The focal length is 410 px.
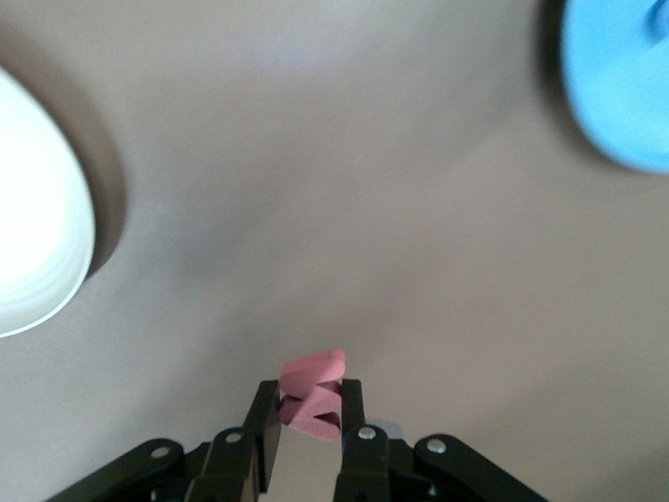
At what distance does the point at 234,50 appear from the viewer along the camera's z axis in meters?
0.231

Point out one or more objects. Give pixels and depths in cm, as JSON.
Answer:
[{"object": "blue plate", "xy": [619, 84], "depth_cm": 25.2}, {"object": "red letter", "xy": [310, 405], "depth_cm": 14.9}]

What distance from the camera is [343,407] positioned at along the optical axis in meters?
0.136

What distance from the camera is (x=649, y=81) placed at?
0.831 feet

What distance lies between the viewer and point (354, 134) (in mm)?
258

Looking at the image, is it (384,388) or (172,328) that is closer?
(172,328)

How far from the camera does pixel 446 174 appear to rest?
0.903 feet

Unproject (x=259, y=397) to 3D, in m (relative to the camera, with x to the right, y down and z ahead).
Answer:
(-0.027, 0.052, 0.144)

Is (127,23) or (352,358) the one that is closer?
(127,23)

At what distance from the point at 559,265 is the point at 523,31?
173mm

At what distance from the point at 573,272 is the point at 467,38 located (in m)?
0.199

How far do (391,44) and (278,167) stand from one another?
10.1 cm

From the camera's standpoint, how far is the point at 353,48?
0.775 ft

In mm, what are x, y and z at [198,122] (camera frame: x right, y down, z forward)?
(-85, -80, 247)

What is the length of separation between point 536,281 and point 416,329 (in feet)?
0.338

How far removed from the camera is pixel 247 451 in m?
0.110

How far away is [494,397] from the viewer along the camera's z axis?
37.5cm

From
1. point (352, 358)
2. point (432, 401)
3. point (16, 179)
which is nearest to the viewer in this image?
point (16, 179)
